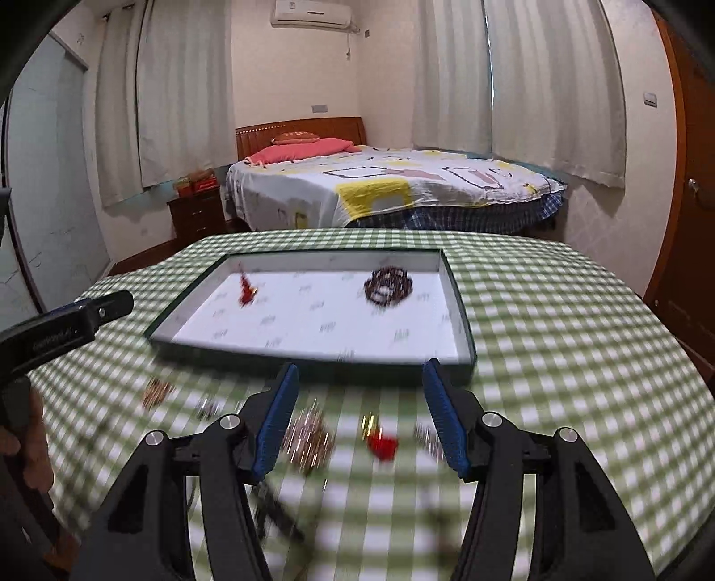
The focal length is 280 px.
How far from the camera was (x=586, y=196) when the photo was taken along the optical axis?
1.11 m

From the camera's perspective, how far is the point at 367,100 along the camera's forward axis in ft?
7.93

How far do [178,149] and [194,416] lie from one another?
251.9cm

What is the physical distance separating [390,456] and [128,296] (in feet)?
0.72

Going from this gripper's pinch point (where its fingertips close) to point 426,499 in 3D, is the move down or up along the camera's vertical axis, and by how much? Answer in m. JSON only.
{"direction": "down", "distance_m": 0.090}

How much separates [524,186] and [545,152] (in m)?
0.44

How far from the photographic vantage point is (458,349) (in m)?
0.24

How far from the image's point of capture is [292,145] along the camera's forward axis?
2.00 meters

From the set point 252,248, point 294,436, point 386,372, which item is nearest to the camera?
point 294,436

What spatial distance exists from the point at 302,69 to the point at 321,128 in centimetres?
74.4

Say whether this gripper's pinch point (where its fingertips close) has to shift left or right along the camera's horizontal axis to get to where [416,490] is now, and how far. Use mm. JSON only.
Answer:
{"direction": "right", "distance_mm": 34}

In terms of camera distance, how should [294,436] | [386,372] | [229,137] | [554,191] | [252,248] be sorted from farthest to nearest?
[229,137] → [554,191] → [252,248] → [386,372] → [294,436]

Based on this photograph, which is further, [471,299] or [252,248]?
[252,248]

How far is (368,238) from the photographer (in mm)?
551

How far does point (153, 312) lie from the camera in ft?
1.10

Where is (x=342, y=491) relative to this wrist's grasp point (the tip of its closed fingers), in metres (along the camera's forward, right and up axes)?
(0.016, -0.013, -0.087)

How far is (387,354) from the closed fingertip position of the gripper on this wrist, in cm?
12.5

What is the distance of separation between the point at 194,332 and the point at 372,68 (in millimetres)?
3088

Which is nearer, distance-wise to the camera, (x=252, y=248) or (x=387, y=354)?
(x=387, y=354)

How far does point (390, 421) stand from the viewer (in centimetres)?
19.0

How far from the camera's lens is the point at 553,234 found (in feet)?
4.64

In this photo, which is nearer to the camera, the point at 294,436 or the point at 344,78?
the point at 294,436

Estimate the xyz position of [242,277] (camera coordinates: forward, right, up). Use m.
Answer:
(0.354, -0.163, 0.030)

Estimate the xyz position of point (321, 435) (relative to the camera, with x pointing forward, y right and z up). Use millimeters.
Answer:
(173, -28, -95)

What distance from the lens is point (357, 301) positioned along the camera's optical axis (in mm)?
328

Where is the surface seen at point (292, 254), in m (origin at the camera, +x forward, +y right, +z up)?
(0.393, -0.100, 0.066)

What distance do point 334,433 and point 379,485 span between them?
5.2cm
